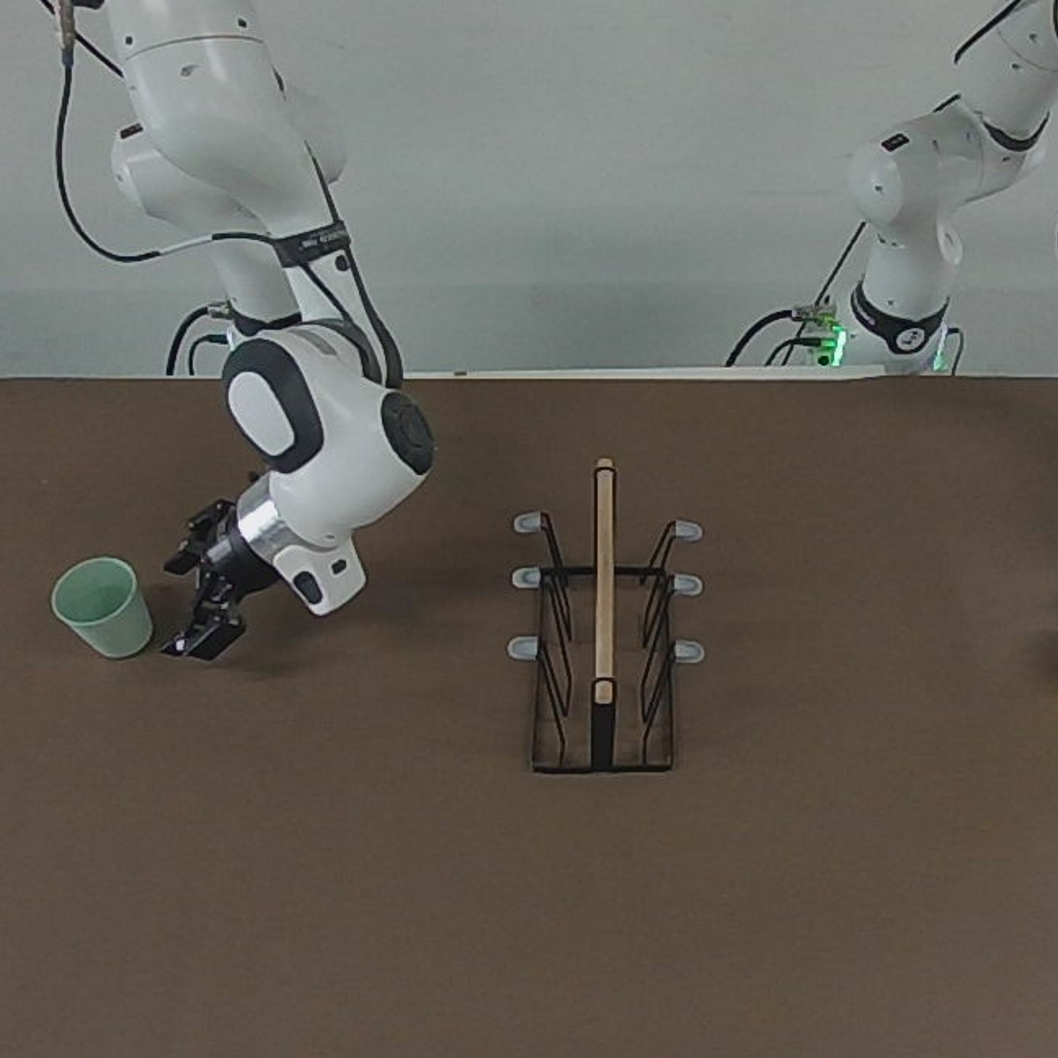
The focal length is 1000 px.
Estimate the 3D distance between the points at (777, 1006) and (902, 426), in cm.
69.0
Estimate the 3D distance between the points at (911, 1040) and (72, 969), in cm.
69.3
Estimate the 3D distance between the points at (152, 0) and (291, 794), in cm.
64.8
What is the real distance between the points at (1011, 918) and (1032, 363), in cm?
155.5
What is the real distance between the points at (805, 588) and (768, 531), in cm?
8.4
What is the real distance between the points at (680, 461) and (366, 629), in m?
0.41
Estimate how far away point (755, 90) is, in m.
1.60
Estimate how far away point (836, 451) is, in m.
1.18
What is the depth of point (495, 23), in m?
1.50
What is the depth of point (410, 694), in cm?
98.9
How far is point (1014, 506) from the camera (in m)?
1.14
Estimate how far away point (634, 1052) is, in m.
0.80
